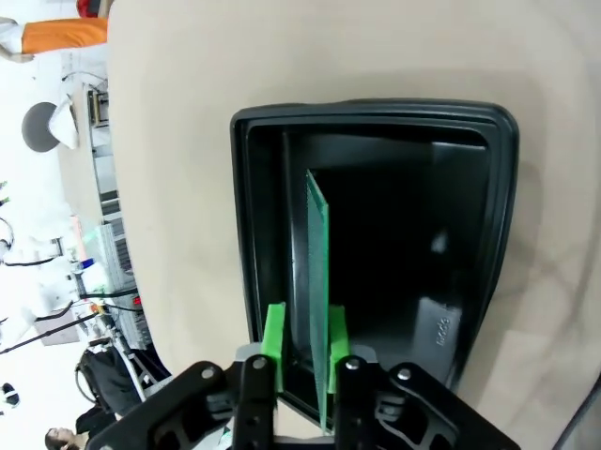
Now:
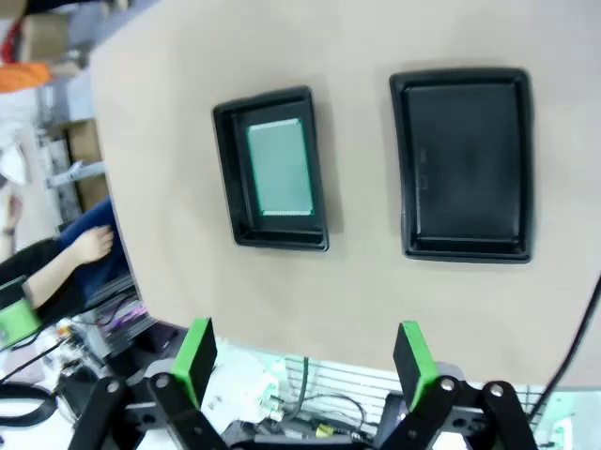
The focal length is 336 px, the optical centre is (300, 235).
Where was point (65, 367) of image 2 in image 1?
[92, 345]
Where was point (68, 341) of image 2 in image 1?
[101, 317]
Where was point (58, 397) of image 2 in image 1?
[80, 374]
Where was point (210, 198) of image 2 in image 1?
[233, 272]
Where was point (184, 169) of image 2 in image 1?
[197, 208]
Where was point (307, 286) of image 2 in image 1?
out of view
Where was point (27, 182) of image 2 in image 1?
[76, 147]
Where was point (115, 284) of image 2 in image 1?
hidden
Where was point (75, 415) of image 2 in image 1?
[93, 396]
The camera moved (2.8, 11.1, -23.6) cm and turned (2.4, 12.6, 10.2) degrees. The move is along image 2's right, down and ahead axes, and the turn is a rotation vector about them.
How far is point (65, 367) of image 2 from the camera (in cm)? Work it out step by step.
In image 1: (92, 345)
Lens distortion: too large to triangulate
Estimated depth ≈ 141.5 cm
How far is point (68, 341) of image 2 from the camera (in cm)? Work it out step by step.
In image 1: (101, 317)
Lens distortion: too large to triangulate
Estimated depth ≈ 150.2 cm
